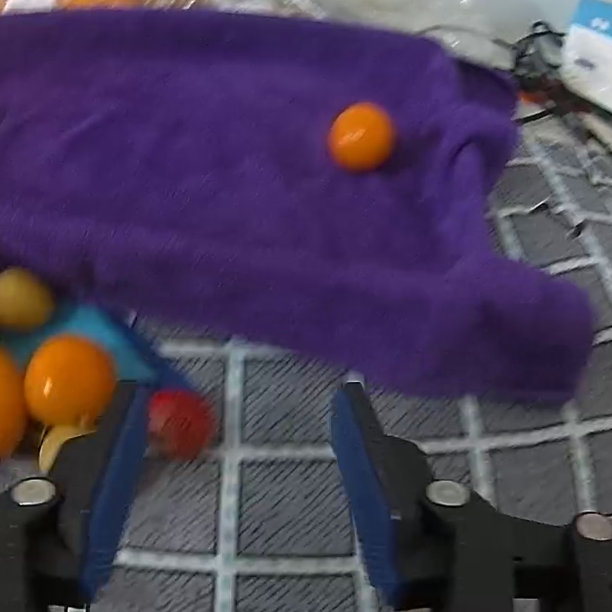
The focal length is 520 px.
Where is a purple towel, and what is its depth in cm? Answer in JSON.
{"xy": [144, 157], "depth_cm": 25.2}
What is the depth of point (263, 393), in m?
0.17
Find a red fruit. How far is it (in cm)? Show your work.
Position in the image: (181, 420)
Endpoints: (181, 389), (181, 459)
Size in pixels = 459 - 389 = 70 px
Real size ≈ 2.2 cm
Distance = focal length · real size / size in pixels = 520 · 2.2 / 70 = 16.3 cm
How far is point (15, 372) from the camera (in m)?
0.16
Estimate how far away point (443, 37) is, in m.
0.34
